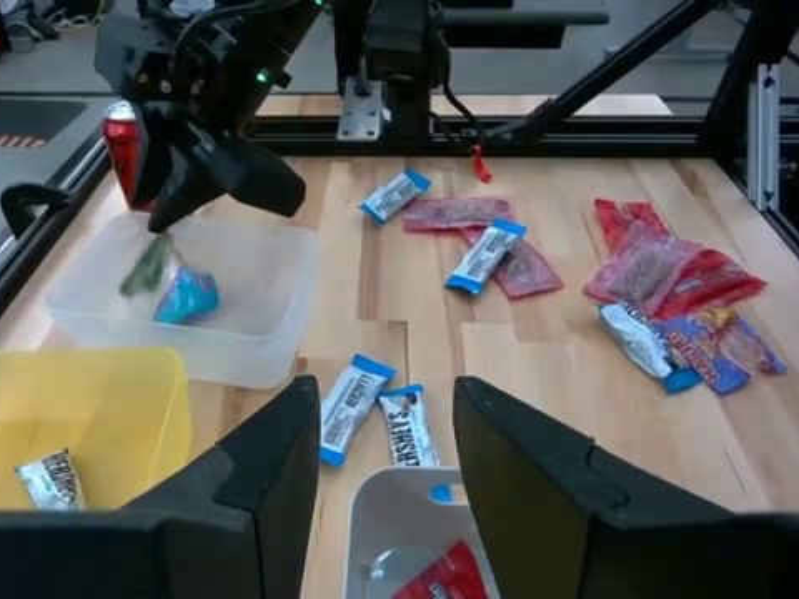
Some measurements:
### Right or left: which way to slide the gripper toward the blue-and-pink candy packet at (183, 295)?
left

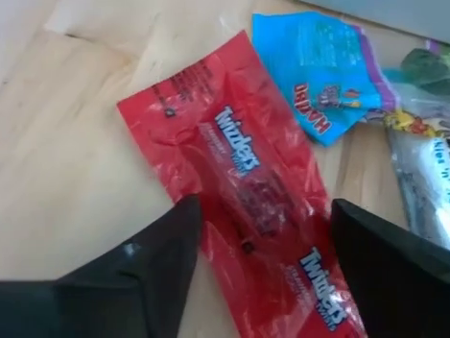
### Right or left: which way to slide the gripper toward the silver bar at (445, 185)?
right

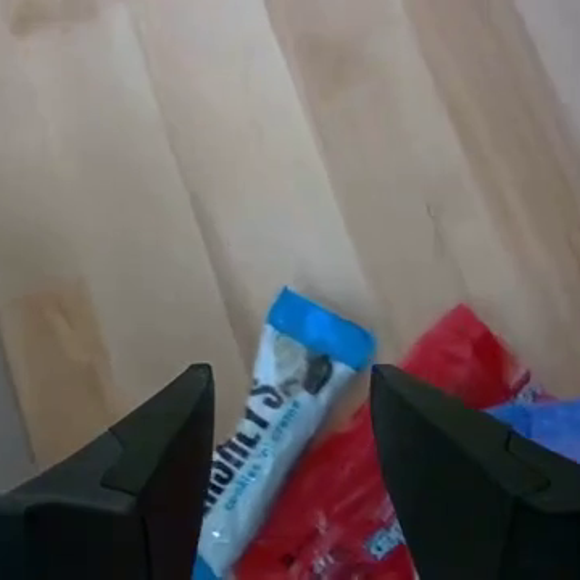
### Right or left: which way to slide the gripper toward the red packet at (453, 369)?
right

